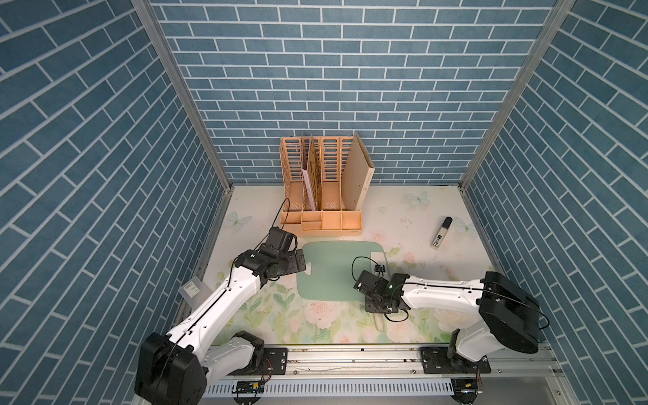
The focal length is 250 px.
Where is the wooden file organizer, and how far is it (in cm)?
(313, 188), 95.2 cm
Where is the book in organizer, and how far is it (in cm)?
(311, 176), 91.1 cm
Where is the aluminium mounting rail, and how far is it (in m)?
(389, 374), 0.742 m
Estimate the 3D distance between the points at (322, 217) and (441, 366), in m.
0.630
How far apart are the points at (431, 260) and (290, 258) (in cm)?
56.7
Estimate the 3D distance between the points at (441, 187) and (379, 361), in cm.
83.5
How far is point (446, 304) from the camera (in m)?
0.525
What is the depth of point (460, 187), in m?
1.264
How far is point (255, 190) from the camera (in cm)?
122.5
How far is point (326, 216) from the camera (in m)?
1.011
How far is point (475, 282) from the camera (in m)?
0.497
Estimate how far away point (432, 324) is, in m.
0.830
